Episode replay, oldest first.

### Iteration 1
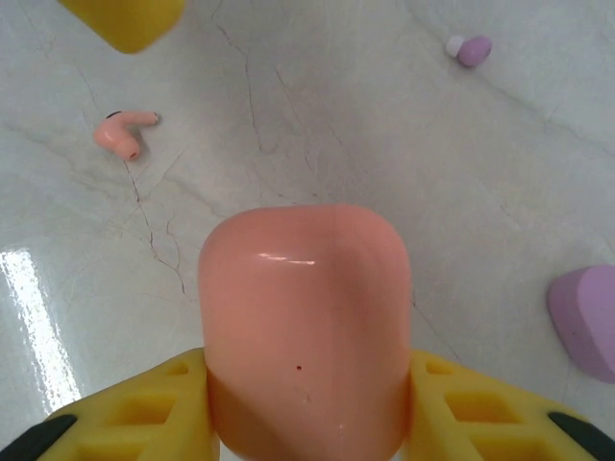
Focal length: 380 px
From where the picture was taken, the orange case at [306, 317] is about 2.8 in away.
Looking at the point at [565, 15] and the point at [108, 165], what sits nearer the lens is the point at [108, 165].
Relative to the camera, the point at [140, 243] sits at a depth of 7.1 in.
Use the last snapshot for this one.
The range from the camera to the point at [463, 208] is 8.3 in.

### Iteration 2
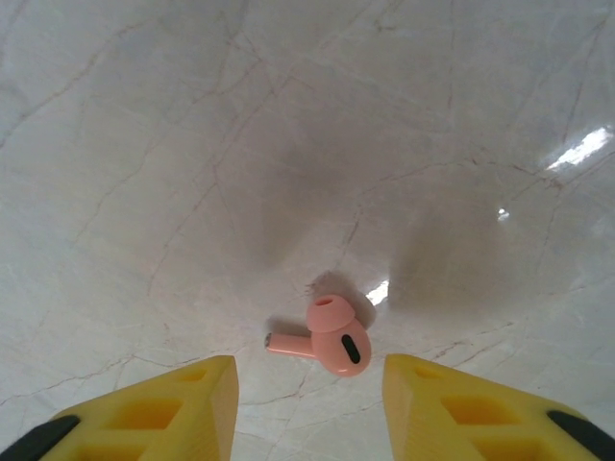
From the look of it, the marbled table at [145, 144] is 3.9 in from the camera.
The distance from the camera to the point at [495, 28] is 2.8 in.
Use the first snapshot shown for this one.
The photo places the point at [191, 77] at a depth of 8.2 in.
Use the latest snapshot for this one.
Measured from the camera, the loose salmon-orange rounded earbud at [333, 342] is 4.0 in away.

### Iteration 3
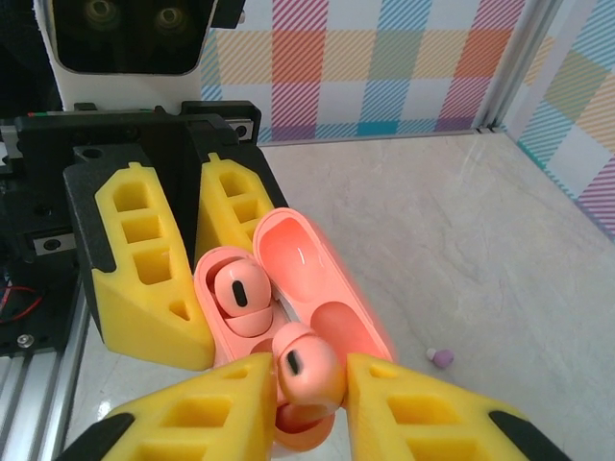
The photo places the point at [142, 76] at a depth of 5.3 in.
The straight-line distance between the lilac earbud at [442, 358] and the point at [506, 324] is 4.3 in.
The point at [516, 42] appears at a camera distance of 26.8 in.

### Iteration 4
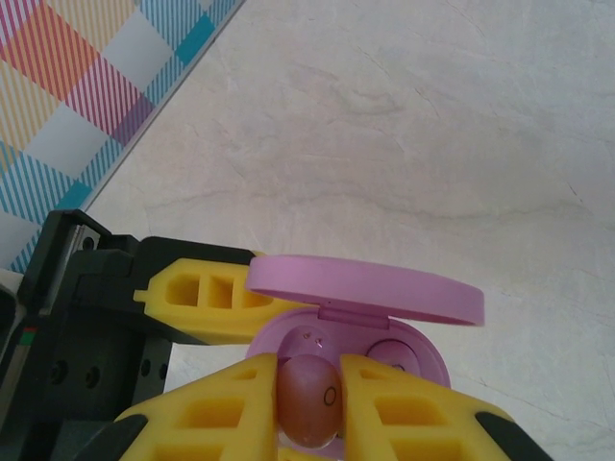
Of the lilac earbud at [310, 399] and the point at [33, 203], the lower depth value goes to the lilac earbud at [310, 399].
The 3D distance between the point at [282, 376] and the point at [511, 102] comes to 16.2 in.
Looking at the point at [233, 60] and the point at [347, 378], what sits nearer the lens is the point at [347, 378].

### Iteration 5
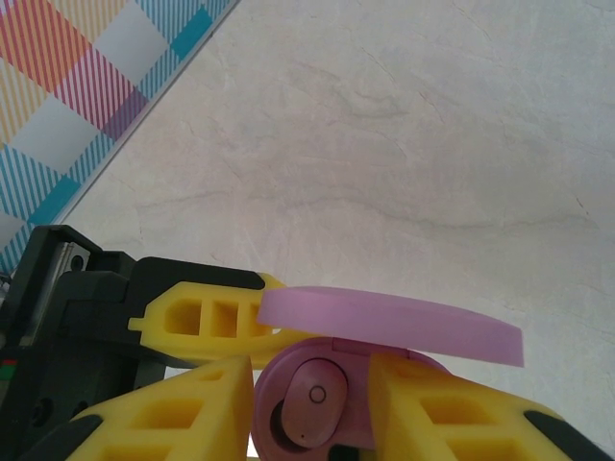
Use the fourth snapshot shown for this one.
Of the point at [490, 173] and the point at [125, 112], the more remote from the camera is the point at [125, 112].
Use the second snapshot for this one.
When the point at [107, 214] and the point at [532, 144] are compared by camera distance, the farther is the point at [107, 214].
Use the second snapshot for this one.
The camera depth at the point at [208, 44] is 3.4 in.
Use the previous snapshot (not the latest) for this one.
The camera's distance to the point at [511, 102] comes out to 15.3 in.
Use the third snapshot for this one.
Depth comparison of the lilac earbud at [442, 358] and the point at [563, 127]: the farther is the point at [563, 127].
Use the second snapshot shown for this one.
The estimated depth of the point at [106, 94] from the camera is 3.8 in.
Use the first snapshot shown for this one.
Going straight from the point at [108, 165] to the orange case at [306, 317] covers 6.3 in.
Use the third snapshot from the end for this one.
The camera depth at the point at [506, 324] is 17.3 in.
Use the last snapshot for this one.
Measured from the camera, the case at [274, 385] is 3.9 in away.
